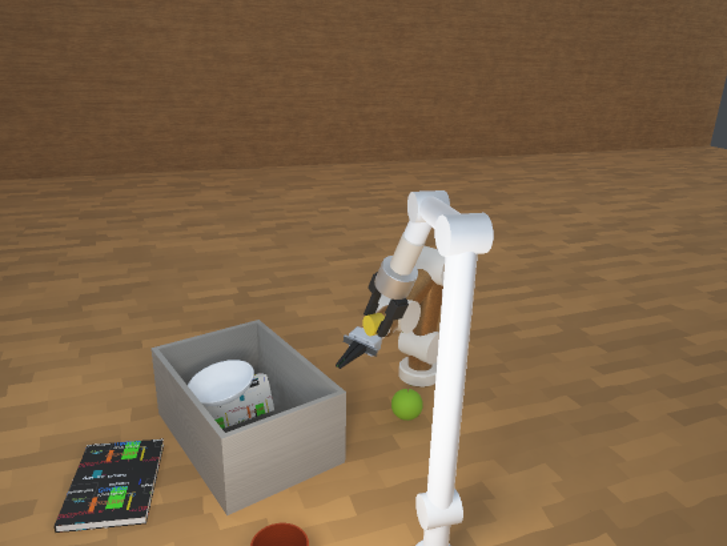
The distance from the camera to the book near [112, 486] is 1143 millimetres.
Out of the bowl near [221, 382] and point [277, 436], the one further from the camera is the bowl near [221, 382].
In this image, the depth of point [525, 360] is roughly 1655 millimetres.
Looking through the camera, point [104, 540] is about 1046 millimetres away.
